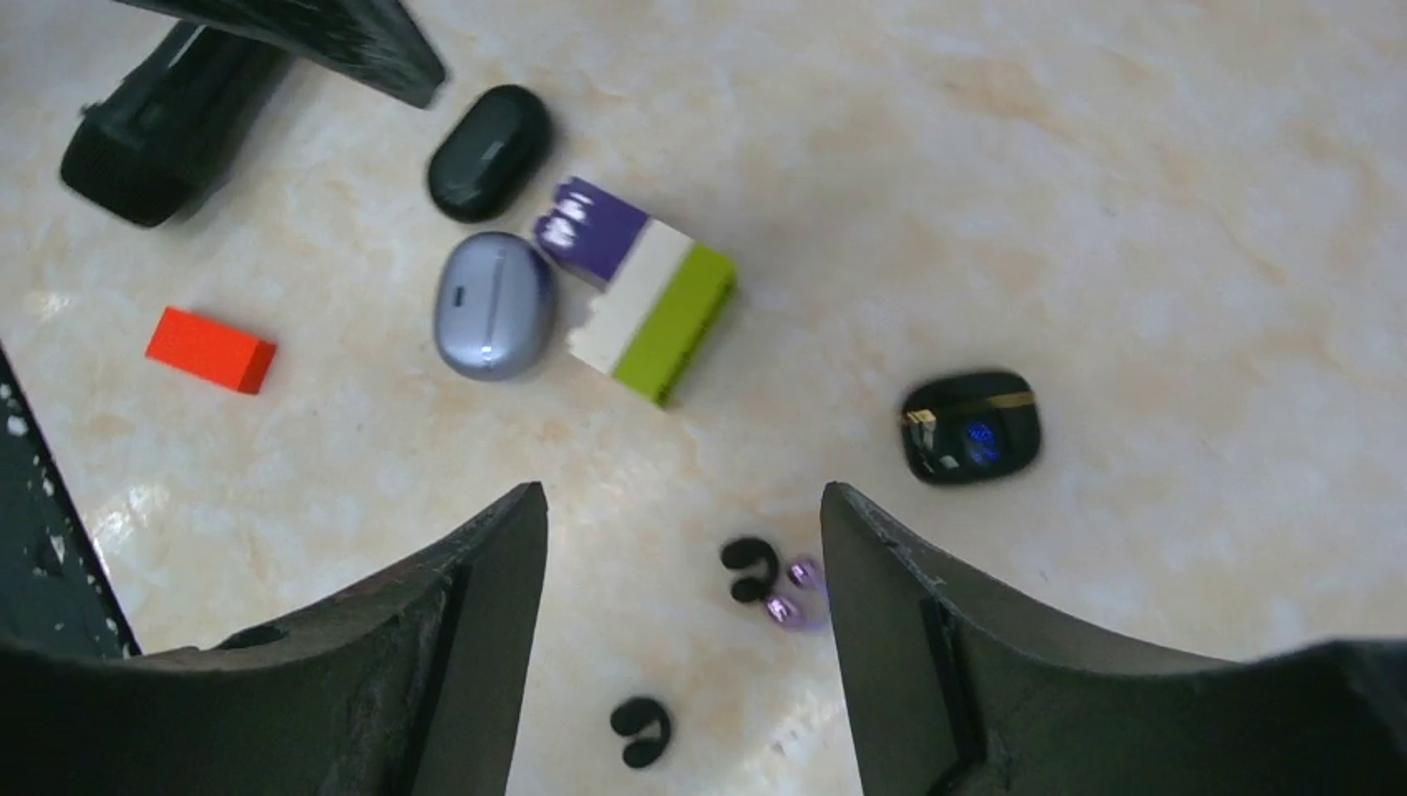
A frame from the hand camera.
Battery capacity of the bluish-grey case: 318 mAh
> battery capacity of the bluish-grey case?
318 mAh
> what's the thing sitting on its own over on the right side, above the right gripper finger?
glossy black rounded case
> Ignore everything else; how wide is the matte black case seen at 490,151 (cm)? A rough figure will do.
4 cm.
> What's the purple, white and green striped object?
It's a stack of toy building bricks joined together.
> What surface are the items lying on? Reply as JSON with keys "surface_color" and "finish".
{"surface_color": "cream with tan marbling", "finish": "shiny"}
